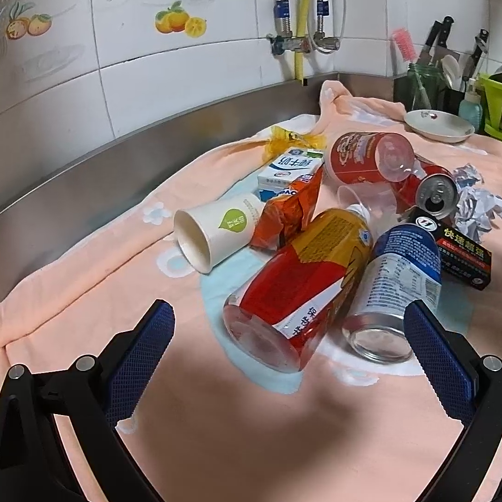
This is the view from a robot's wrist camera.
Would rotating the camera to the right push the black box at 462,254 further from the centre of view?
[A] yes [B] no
B
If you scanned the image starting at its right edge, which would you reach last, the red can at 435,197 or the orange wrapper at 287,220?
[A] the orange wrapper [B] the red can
A
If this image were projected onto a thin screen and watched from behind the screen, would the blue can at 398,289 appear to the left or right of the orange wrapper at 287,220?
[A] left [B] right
A
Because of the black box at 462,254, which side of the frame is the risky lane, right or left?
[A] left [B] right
B
